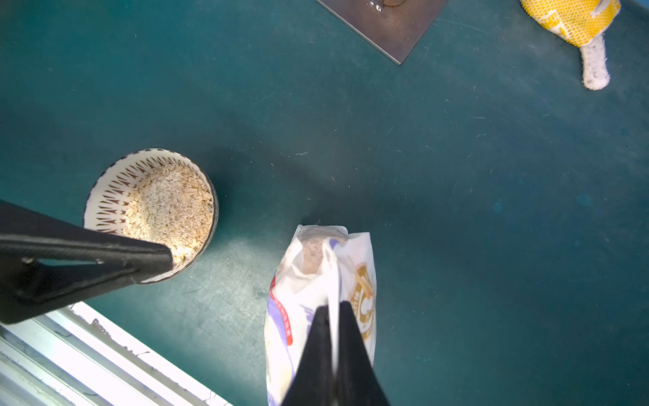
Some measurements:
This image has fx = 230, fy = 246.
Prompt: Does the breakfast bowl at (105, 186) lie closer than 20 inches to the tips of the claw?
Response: Yes

